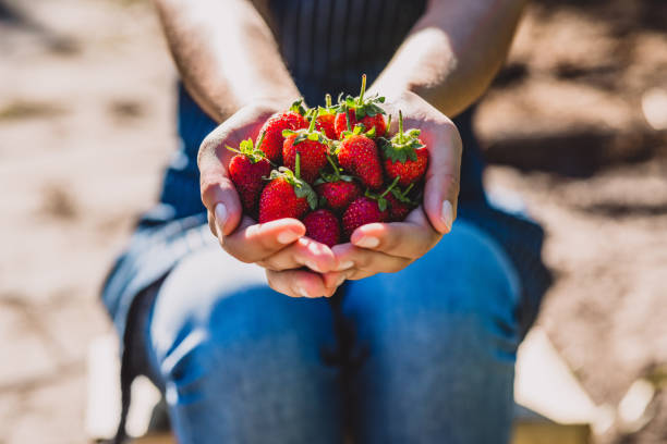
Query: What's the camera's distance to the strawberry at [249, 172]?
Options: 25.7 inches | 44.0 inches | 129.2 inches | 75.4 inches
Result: 25.7 inches
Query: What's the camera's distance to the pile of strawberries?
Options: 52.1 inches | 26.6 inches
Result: 26.6 inches
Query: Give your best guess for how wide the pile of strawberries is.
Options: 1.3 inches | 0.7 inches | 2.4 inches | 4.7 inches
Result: 4.7 inches
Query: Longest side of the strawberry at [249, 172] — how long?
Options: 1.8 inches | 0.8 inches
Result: 1.8 inches
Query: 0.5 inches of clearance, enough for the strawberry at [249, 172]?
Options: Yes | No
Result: No
